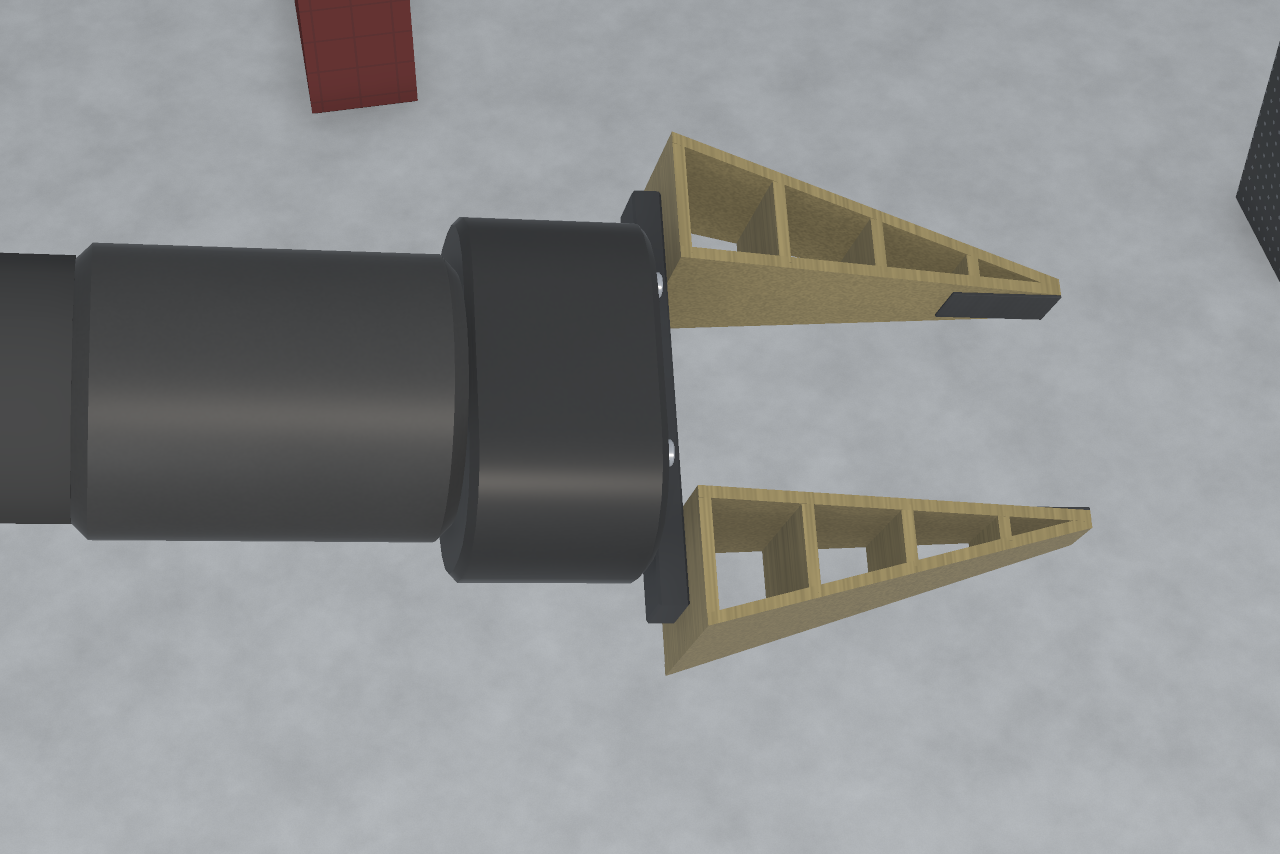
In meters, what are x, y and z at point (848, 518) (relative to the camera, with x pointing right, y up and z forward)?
(0.040, -0.018, 0.450)

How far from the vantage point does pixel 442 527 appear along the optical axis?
1.427 feet

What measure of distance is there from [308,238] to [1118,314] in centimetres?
71.9

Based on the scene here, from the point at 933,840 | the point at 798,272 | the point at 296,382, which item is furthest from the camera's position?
the point at 933,840

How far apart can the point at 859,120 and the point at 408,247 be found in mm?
448

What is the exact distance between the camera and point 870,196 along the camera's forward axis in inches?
83.99

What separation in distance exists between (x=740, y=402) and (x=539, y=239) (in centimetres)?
153.2

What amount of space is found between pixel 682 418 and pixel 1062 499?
0.32m

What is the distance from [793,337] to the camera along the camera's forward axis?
201.8 centimetres

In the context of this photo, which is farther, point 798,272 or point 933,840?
point 933,840

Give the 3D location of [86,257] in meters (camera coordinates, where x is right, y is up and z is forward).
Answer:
(-0.100, 0.031, 0.422)

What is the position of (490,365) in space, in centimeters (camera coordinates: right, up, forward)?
(-2.7, 1.1, 42.6)

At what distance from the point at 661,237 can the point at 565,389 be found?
5.0 centimetres

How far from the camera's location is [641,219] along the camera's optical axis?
0.46 m

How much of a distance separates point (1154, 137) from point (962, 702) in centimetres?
67.7

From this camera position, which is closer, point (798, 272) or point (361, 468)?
point (361, 468)

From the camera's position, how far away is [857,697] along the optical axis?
1.78m

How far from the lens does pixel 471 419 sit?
0.42 m

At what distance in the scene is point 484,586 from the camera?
6.040 ft

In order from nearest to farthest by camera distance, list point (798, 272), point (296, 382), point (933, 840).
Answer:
point (296, 382) < point (798, 272) < point (933, 840)

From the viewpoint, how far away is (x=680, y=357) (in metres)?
2.00

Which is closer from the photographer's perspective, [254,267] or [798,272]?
[254,267]

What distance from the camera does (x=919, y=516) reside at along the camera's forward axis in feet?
1.48
